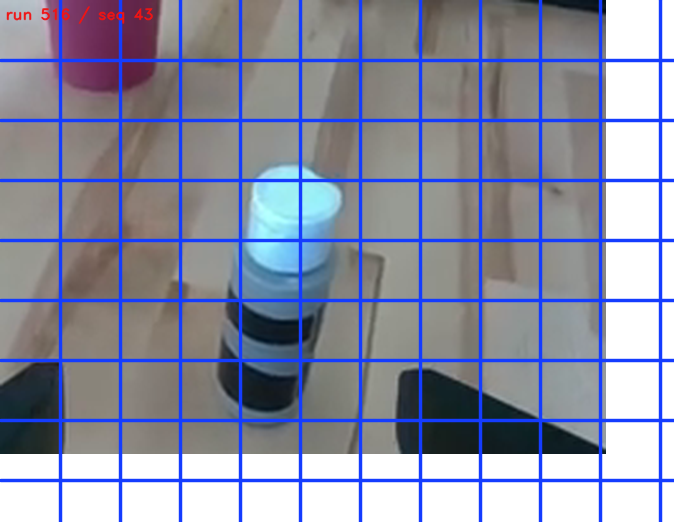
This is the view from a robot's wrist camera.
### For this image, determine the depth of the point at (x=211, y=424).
Roughly 11.7 inches from the viewpoint.

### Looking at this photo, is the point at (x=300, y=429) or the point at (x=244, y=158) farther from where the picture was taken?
The point at (x=244, y=158), by depth.

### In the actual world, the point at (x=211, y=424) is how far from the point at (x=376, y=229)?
They're about 5.4 inches apart.

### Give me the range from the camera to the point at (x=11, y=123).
16.3 inches from the camera.

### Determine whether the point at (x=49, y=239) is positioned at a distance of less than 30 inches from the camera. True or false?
true

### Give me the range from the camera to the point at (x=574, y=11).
22.9 inches from the camera.

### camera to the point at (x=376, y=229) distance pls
Close to 15.5 inches.

